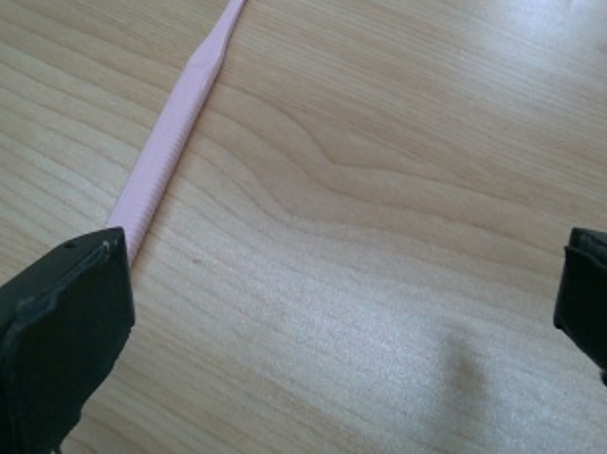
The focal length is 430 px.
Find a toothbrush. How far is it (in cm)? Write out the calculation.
Location: (137, 203)
Opposite edges: (164, 107), (193, 120)
Size in the image = √((193 − 164)² + (120 − 107)²) = 32 px
Actual size ≈ 1.1 cm
Depth = focal length × actual size ÷ size in the image = 430 × 1.1 ÷ 32 = 14.8 cm
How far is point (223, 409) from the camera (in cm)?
11.5
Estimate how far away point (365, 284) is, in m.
0.131
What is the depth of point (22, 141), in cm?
15.6
